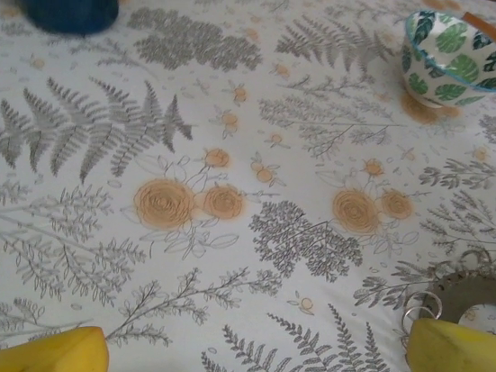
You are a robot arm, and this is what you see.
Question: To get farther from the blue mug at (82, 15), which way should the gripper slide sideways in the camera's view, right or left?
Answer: right

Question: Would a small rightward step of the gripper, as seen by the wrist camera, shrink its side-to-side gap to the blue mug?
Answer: no

